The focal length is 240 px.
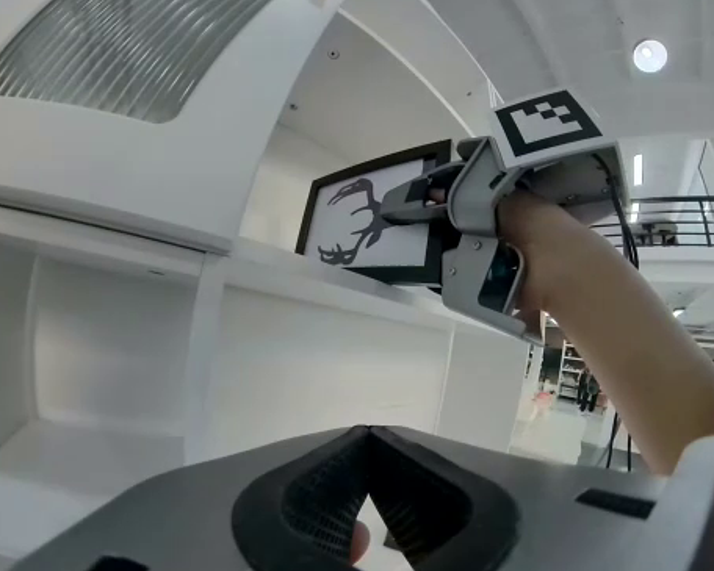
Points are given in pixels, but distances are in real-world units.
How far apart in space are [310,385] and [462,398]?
1.591ft

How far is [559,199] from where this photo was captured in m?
0.13

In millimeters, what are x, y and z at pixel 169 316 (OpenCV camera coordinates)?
(-267, 39, 287)

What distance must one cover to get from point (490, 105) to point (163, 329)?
2.575 ft

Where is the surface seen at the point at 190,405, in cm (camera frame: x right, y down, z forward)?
(-10.5, 7.3, 11.9)

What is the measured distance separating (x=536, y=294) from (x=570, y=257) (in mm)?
30

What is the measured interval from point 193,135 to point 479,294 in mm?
194

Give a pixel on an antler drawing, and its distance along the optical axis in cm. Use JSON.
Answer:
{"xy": [370, 219], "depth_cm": 25.3}

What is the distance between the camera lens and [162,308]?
281mm

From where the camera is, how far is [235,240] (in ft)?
0.45

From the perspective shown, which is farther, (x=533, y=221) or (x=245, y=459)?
(x=533, y=221)

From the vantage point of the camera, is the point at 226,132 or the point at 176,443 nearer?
the point at 226,132

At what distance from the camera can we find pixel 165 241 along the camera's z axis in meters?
0.12

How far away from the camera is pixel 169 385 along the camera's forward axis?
27.5 cm

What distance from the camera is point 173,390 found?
27.7cm

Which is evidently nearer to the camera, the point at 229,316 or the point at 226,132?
the point at 226,132

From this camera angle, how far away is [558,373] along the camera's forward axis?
14.774 ft

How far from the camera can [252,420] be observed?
35.5cm
